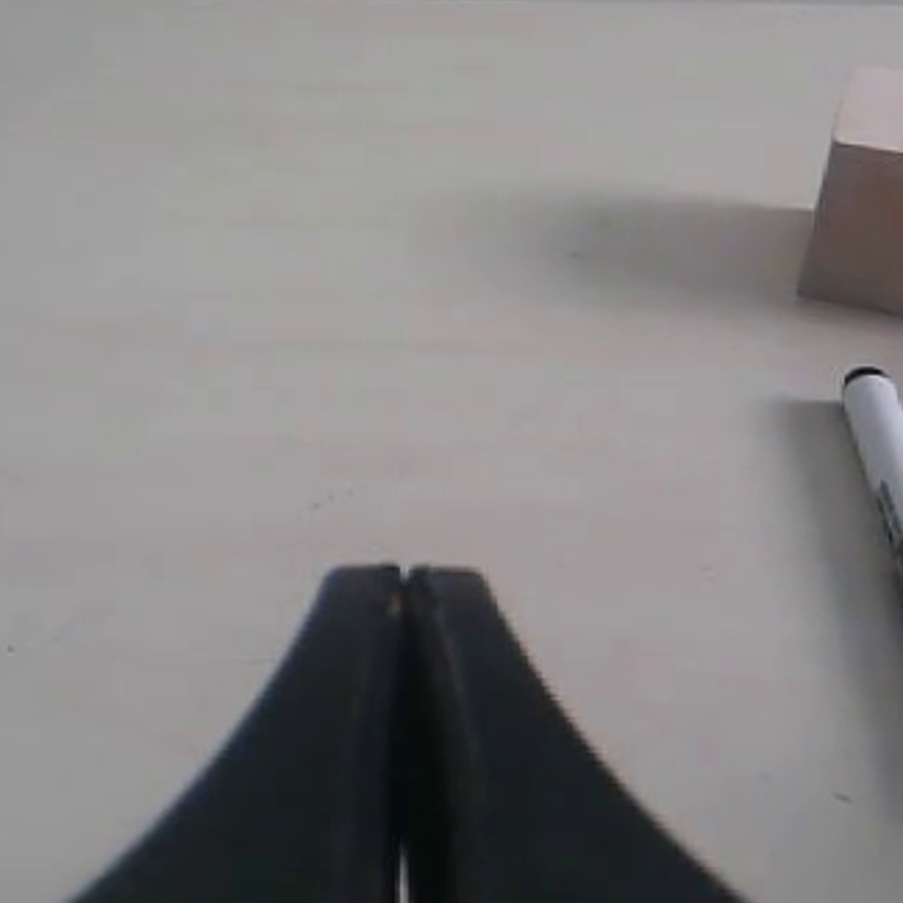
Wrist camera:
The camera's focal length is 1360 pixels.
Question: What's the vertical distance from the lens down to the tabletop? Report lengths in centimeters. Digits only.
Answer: 26.7

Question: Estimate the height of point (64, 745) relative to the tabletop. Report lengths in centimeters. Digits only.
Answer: 0.0

